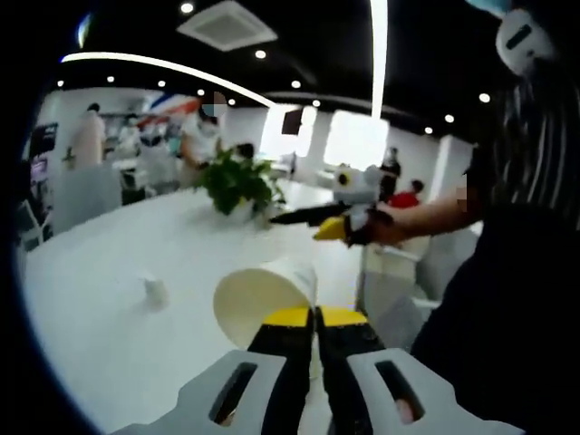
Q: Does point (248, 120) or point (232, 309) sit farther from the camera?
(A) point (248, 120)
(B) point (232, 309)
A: (A)
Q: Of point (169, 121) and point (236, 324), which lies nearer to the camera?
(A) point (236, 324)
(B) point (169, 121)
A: (A)
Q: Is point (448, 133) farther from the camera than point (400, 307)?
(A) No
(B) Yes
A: (B)
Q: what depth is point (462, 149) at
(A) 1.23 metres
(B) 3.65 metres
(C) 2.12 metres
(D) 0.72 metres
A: (B)
